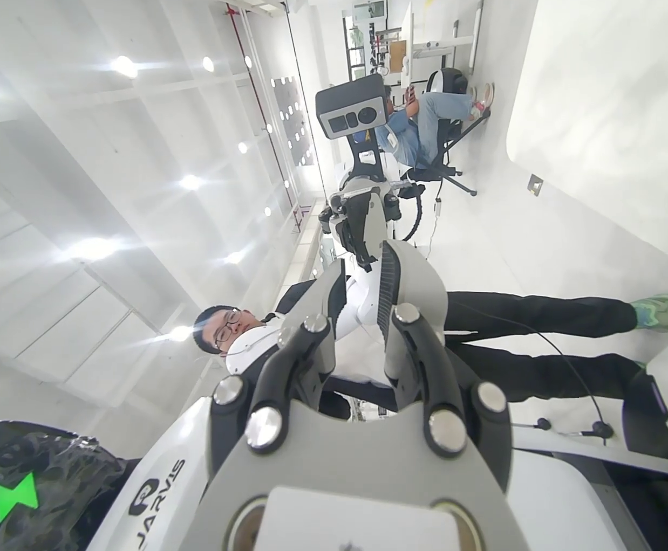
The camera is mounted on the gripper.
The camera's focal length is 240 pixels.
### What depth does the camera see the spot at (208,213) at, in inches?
165.5

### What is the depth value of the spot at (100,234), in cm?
307.9

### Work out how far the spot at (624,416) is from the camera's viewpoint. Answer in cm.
58.2

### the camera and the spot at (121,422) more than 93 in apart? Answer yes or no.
Yes.

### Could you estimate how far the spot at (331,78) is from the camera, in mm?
4968

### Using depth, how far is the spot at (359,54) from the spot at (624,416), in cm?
643.3

